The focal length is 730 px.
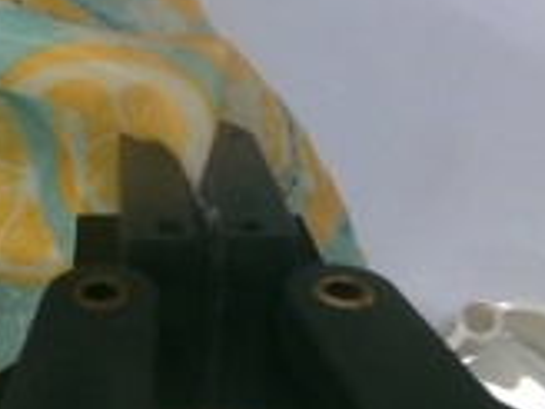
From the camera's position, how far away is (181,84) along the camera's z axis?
0.115 m

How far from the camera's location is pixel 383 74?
386mm

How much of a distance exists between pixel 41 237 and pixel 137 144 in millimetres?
41

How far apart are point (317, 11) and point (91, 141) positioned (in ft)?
0.989

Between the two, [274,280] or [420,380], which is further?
[274,280]

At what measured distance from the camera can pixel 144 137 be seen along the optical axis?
0.111 m

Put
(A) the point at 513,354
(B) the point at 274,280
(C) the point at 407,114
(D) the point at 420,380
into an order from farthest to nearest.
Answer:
(C) the point at 407,114
(A) the point at 513,354
(B) the point at 274,280
(D) the point at 420,380

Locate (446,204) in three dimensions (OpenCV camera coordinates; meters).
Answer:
(0.079, -0.001, 0.365)

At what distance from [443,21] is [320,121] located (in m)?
0.083

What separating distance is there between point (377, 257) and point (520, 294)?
0.061 m

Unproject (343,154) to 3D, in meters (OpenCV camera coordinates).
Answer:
(0.034, -0.025, 0.374)

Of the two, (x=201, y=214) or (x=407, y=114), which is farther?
(x=407, y=114)

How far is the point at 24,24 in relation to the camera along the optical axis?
119 millimetres

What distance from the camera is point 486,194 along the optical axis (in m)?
0.365

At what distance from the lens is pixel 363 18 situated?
1.299 feet

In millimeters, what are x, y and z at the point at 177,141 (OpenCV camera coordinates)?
(-14, -10, 109)

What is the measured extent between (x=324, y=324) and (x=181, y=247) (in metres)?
0.020

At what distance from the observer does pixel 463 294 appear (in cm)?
35.2

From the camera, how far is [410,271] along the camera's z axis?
356 millimetres

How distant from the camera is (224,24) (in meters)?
0.402

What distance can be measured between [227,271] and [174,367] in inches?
0.51

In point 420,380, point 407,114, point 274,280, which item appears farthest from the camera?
point 407,114

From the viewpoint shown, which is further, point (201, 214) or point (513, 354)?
point (513, 354)
